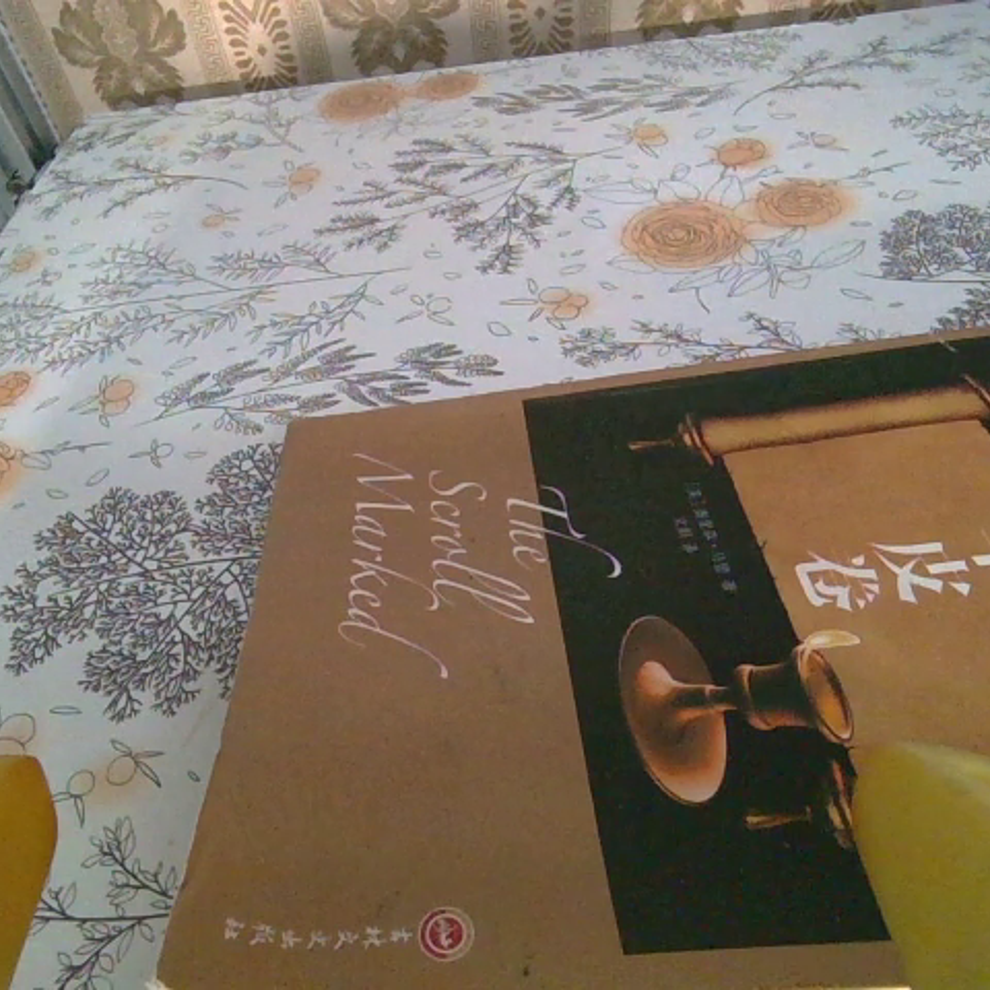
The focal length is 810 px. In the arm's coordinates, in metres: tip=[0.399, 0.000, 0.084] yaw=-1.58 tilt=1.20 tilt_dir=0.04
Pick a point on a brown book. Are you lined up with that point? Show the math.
Brown book: pixel (595, 683)
Going straight down, the gripper lands at: (501, 942)
Error right in the image ≈ 0.022 m
Error up in the image ≈ 0.038 m
Image right, in the arm's axes = (cos(yaw), sin(yaw)) = (cos(-1.58), sin(-1.58)) = (-0.009, -1.000)
Image up, in the arm's axes = (-sin(yaw), cos(yaw)) = (1.000, -0.009)
Move = error right * image right + error up * image up = 0.022 * (-0.009, -1.000) + 0.038 * (1.000, -0.009) = (0.038, -0.022) m
Goal = tip + move = (0.399, 0.000) + (0.038, -0.022) = (0.437, -0.022) m
Distance to move = sqrt(0.038^2 + (-0.022)^2) = 0.044 m
Lined up (within 0.02 m)? 0.044 >= 0.02, so no
